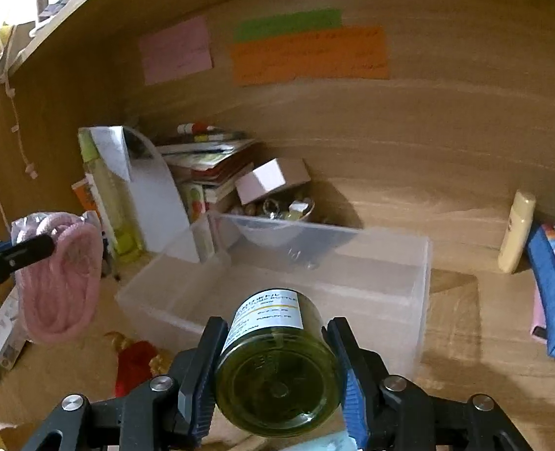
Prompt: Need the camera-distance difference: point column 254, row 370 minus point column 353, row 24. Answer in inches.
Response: about -7.9 inches

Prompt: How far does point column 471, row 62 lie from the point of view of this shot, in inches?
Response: about 9.6 inches

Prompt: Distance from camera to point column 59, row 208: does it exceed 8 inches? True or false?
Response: true

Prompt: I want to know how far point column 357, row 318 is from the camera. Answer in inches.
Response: about 11.3 inches

